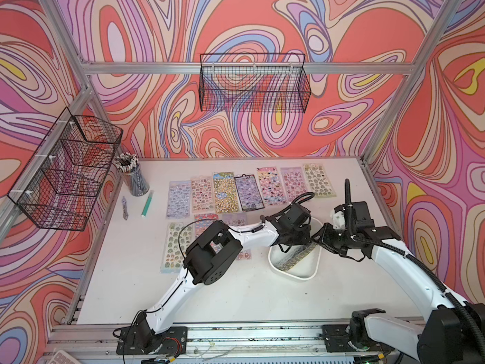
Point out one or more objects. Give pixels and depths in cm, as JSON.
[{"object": "mesh pen cup with pens", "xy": [128, 165], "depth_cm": 95.6}, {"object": "blue grey pen", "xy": [124, 201], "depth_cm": 105.4}]
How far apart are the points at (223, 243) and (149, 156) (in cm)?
79.8
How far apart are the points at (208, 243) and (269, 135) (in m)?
0.72
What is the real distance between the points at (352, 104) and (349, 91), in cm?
6.0
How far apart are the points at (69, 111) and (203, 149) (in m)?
0.56
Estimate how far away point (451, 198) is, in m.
0.77
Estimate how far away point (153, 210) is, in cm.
105.0
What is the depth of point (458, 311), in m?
0.41
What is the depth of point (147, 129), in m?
1.14
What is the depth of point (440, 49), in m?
0.82
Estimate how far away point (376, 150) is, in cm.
119.0
